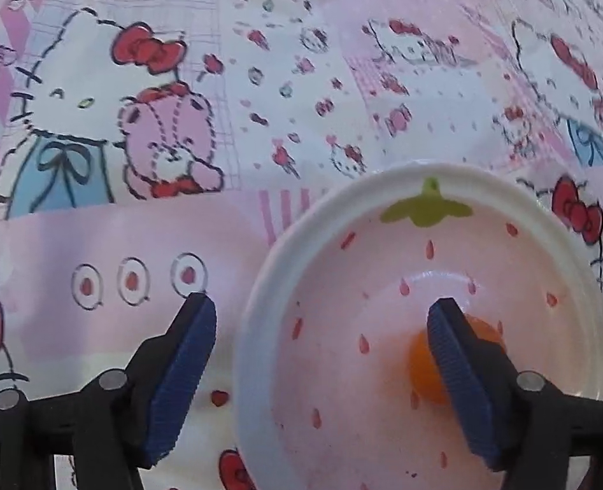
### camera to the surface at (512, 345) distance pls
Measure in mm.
184

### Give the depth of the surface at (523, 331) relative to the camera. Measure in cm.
19

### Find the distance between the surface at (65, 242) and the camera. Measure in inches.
6

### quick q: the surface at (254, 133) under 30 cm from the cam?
yes

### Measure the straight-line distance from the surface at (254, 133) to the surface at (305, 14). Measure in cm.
10

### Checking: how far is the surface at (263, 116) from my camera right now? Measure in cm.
18

